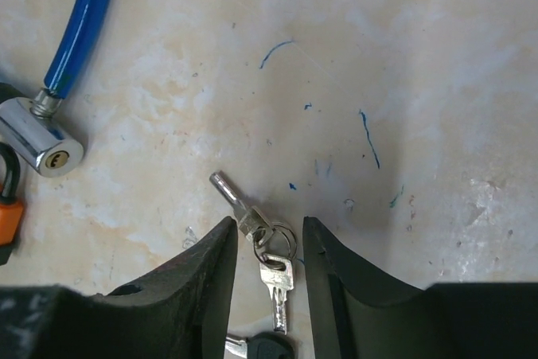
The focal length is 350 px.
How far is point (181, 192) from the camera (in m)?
0.172
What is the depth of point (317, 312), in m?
0.099
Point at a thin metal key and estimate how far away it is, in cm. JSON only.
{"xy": [278, 278], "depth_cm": 15.9}
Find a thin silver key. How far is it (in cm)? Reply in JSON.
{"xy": [255, 226], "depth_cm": 15.7}
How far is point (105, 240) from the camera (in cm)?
19.3
